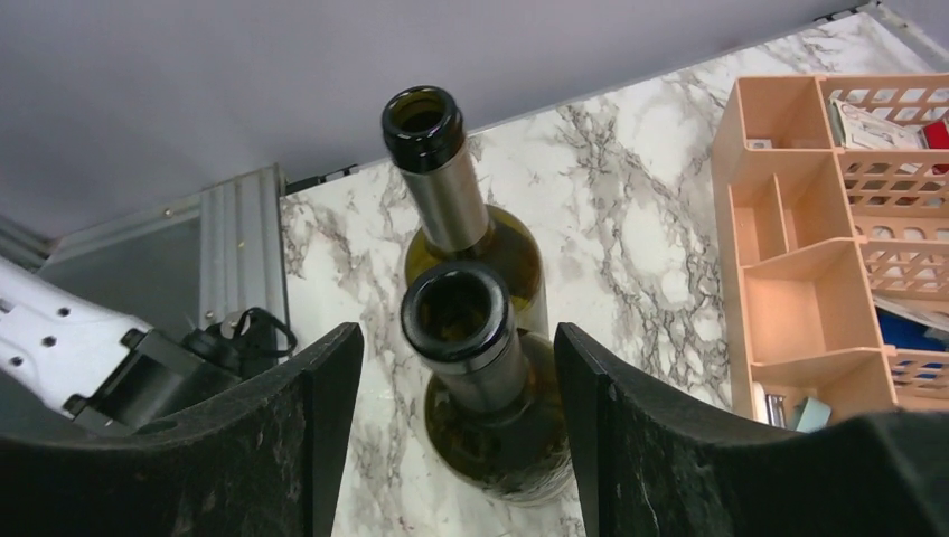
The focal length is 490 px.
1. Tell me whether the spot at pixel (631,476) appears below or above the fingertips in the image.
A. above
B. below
B. below
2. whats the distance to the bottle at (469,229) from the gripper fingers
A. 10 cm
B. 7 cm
B. 7 cm
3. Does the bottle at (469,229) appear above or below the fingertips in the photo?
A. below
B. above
B. above
